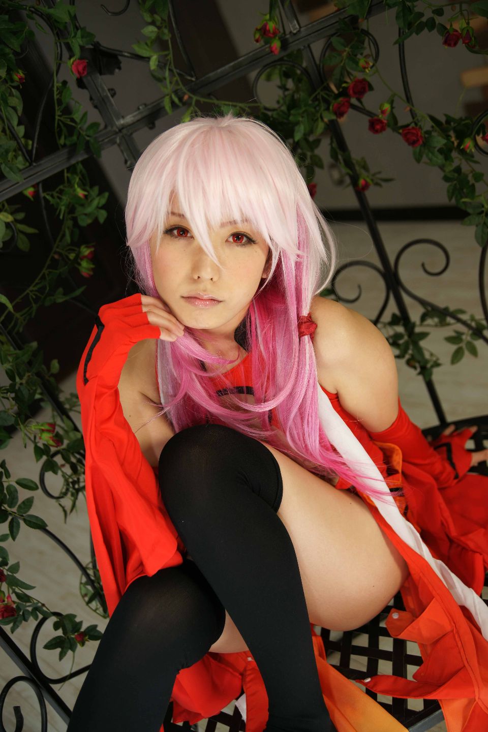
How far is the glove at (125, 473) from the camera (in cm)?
81.0
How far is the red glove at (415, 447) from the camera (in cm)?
103.0
